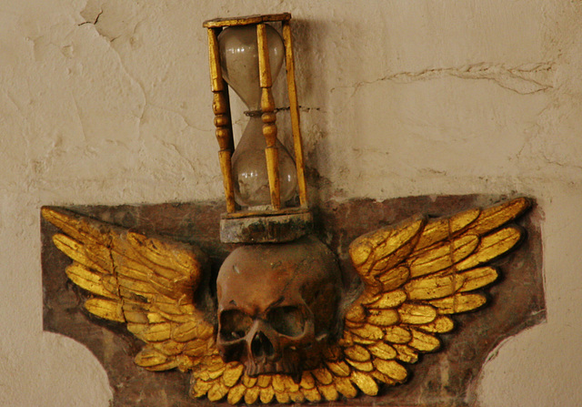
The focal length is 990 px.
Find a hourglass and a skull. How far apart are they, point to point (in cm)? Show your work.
Hourglass: pixel (258, 142), depth: about 116.5 cm
Skull: pixel (278, 306), depth: about 113.8 cm
Offset across the image: about 19.2 cm
Depth offset = 116.5 - 113.8 = 2.7 cm
Total distance = sqrt(offset across the image^2 + depth offset^2) = sqrt(19.2^2 + 2.7^2) = 19.4 cm
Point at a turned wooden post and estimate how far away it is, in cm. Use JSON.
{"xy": [294, 113], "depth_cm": 116.8}
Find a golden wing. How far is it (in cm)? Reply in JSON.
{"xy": [416, 289], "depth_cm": 116.8}
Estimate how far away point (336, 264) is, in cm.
119.9
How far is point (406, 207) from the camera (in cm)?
118.8
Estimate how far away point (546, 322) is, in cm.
115.5
